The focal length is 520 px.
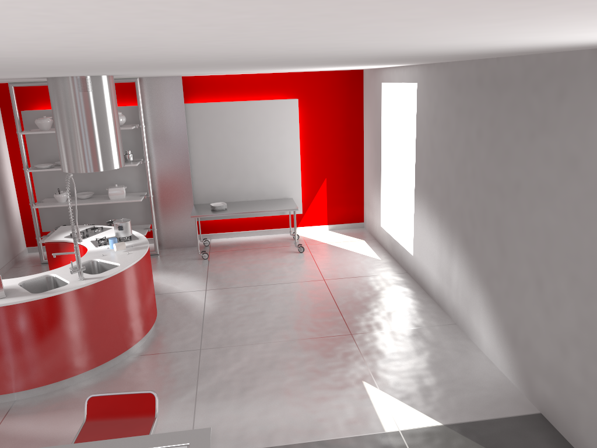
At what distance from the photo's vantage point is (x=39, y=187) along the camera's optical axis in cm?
769

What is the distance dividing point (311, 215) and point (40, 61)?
6.73m

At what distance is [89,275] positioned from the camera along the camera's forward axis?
182 inches

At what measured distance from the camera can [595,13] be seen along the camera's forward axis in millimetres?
1082

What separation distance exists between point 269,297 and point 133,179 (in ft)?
10.3

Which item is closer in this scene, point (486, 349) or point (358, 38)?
point (358, 38)

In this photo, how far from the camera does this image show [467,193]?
15.9 ft

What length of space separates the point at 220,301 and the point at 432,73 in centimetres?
349

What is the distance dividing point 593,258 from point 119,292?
3800mm

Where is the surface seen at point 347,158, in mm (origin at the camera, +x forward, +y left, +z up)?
(8518, -812, 1081)

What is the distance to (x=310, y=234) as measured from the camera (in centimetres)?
861

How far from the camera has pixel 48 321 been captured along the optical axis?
13.9ft

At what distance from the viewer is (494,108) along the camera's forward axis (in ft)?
14.0

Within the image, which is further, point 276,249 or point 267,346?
point 276,249

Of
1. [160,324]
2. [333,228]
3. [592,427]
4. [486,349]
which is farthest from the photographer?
[333,228]

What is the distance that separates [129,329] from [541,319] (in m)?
3.56

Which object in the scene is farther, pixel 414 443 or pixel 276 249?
pixel 276 249

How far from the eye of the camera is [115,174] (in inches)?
307

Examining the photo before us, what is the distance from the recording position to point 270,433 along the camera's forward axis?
12.4 feet

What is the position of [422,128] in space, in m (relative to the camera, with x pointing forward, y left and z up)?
(5.87, -1.41, 1.09)

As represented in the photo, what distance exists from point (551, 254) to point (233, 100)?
5.63 meters

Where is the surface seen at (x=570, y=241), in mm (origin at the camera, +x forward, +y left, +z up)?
(3410, -1794, -113)

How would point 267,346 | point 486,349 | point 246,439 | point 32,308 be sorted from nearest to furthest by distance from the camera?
point 246,439
point 32,308
point 486,349
point 267,346
